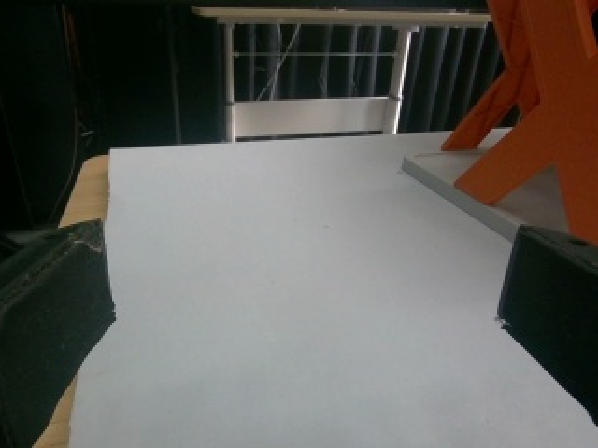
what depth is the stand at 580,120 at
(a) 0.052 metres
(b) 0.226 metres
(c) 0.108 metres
b

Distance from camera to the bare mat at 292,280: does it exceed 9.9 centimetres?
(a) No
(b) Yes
b

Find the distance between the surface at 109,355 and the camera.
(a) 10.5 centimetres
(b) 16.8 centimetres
b

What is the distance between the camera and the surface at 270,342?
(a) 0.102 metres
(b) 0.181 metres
b

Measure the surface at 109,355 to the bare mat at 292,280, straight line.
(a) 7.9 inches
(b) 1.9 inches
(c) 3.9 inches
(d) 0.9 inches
c

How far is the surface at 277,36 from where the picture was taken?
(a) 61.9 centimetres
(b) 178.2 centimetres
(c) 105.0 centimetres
b

